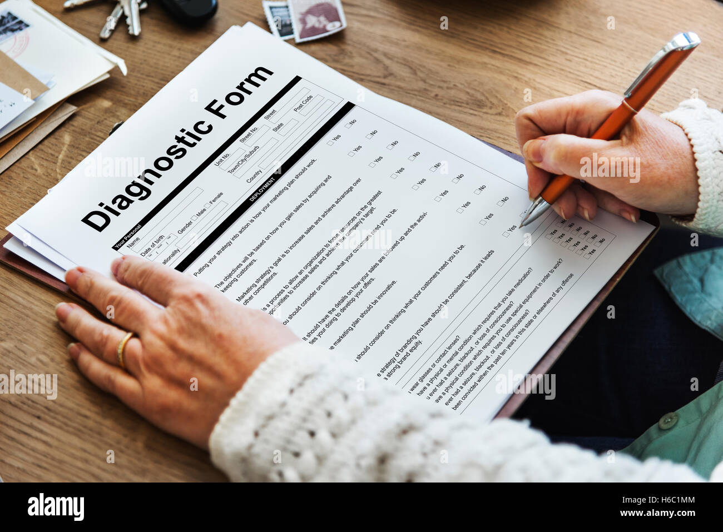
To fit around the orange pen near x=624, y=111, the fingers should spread 0.9 centimetres.
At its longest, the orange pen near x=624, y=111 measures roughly 13.3 centimetres.
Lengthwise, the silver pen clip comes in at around 4.5 centimetres.
